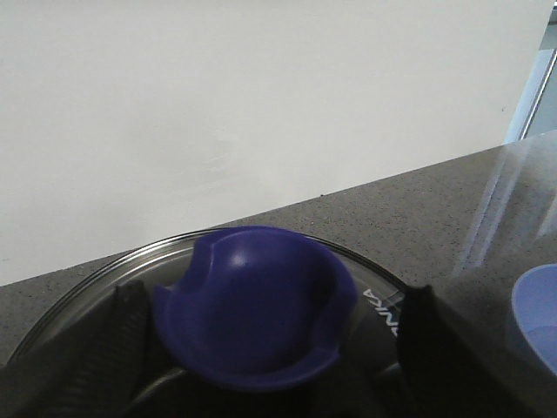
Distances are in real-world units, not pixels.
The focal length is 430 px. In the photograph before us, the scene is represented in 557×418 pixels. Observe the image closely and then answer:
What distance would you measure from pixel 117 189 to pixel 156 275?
0.212 meters

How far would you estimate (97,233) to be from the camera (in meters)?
0.394

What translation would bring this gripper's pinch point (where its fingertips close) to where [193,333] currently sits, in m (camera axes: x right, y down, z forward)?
(-0.024, 0.008, 0.009)

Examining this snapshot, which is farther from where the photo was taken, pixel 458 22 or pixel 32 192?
pixel 458 22

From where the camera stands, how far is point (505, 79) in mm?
605

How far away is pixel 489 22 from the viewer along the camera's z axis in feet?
1.720

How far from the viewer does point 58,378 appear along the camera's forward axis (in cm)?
6.7

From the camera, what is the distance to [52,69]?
0.307 metres

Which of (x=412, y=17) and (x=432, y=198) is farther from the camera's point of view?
(x=432, y=198)

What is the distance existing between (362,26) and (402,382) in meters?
0.365

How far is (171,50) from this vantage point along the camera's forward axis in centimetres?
34.3

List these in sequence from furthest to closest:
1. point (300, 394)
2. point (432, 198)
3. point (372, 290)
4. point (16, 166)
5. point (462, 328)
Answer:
point (432, 198) → point (16, 166) → point (372, 290) → point (300, 394) → point (462, 328)

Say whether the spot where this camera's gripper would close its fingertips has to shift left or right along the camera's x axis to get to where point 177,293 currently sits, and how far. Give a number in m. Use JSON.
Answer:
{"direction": "left", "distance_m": 0.030}

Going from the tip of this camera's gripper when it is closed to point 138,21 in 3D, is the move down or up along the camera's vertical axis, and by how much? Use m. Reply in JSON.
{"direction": "up", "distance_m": 0.159}

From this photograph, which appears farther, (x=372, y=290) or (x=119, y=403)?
(x=372, y=290)

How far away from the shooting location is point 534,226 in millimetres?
511

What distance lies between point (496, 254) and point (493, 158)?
239 millimetres

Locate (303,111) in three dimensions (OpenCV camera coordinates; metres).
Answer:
(0.025, -0.083, 0.446)

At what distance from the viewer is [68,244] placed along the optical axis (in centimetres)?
38.3

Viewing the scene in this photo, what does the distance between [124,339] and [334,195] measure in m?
0.451

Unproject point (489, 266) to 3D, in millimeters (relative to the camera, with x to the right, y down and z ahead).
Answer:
(216, 77, 444)

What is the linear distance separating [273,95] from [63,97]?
0.184 meters

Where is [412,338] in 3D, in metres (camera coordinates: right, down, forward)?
(0.032, 0.036, 0.105)

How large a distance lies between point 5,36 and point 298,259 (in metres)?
0.261

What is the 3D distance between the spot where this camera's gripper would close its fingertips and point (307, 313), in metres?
0.023

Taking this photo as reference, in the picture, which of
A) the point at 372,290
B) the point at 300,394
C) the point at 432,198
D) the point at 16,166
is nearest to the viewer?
the point at 300,394

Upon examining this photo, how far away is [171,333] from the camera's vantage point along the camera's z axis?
117mm
